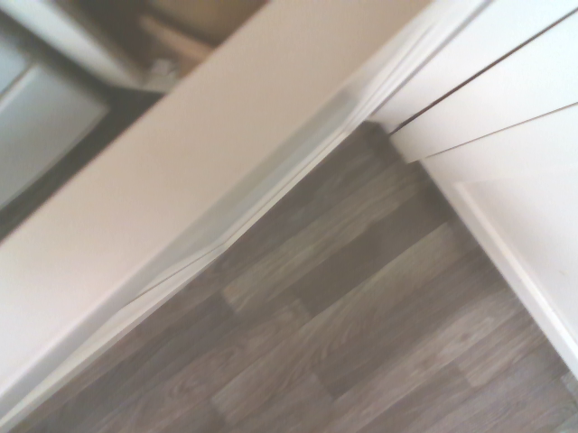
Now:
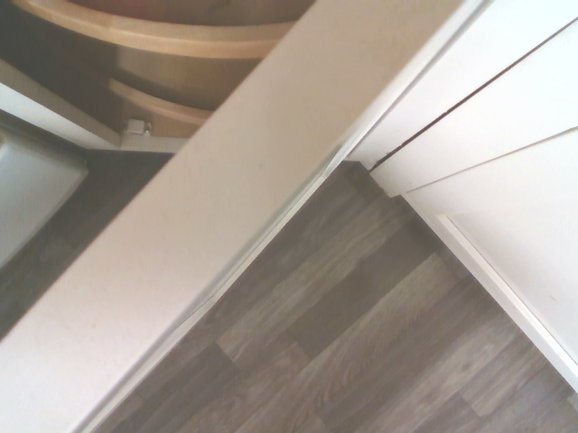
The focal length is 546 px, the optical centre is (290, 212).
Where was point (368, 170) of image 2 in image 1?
[389, 133]
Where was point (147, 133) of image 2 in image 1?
[171, 74]
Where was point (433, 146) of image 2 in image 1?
[461, 107]
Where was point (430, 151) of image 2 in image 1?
[457, 112]
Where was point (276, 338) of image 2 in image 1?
[280, 293]
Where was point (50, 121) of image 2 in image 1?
[77, 49]
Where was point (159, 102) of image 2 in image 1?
[185, 44]
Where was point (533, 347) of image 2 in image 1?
[533, 324]
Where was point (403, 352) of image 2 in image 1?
[404, 317]
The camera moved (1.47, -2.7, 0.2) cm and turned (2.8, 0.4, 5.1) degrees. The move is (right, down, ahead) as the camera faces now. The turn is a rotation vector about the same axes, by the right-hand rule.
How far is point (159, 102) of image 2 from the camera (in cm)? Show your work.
In image 1: (185, 44)
Lens distortion: small
With the camera's turn undone = (185, 44) rotated by (-2.8, -0.4, -5.1) degrees = (169, 83)
Parallax in y = 83 − 102 = -19 px
Pixels from centre = 83 − 212 = -129 px
Depth = (focal length × move down − pixels from centre × move ahead) ÷ parallax = (546 × (-2.7) − (-129) × 0.2) ÷ (-19) = (-1474.2 − (-25.8)) ÷ (-19) = -1448.4 ÷ (-19) = 76.2 cm
